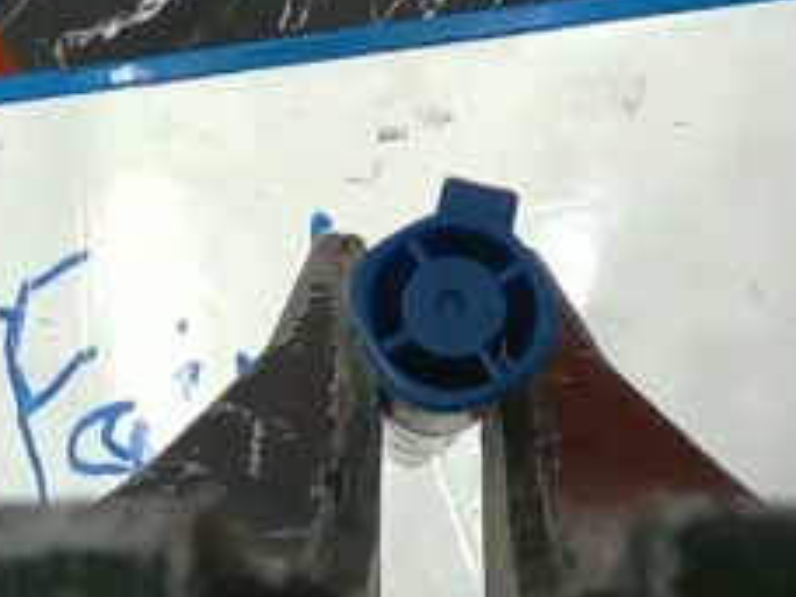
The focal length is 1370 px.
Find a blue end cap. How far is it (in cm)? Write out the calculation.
Location: (455, 301)
Edge pixels: (419, 222), (495, 399)
Size in the image = √((495 - 419)² + (399 - 222)²) = 193 px
Real size ≈ 1.4 cm
Depth = focal length × real size / size in the image = 1370 × 1.4 / 193 = 9.9 cm
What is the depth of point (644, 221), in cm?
26.0
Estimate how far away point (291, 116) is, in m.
0.283
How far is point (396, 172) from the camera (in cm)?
27.6
